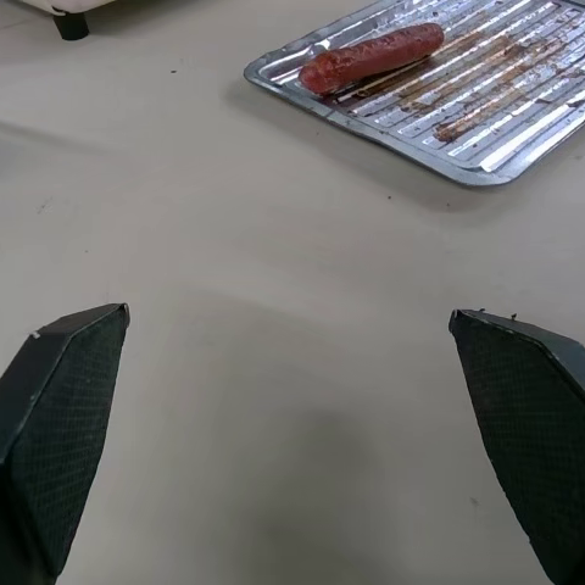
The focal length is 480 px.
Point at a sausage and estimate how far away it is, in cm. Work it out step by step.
Pixel: (336, 67)
Endpoints: (366, 41), (378, 72)
Size in pixels = sqrt((378 - 366)^2 + (72 - 41)^2) = 33 px
Real size ≈ 1.6 cm
Distance from the camera = focal length * real size / size in pixels = 480 * 1.6 / 33 = 23.3 cm
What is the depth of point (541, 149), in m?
0.198
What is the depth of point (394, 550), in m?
0.094
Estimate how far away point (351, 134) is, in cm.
21.4
